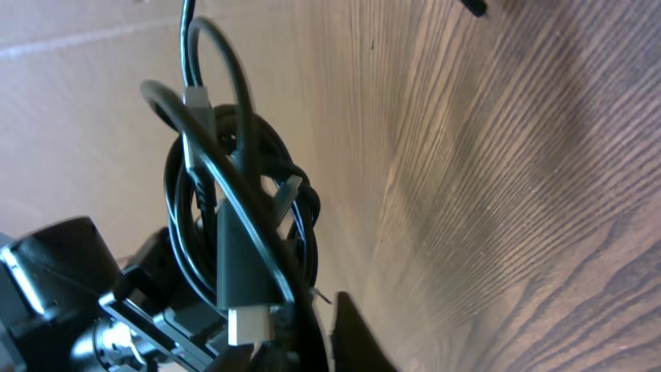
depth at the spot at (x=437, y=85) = 228 millimeters.
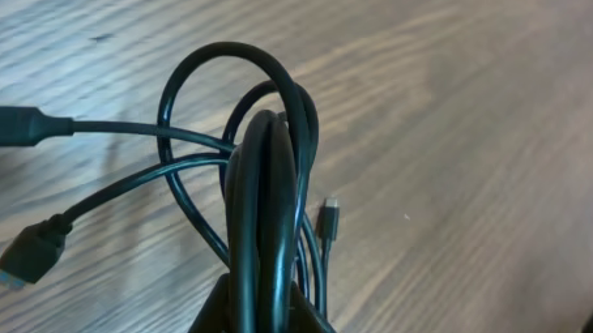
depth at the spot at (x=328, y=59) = 310 millimeters.
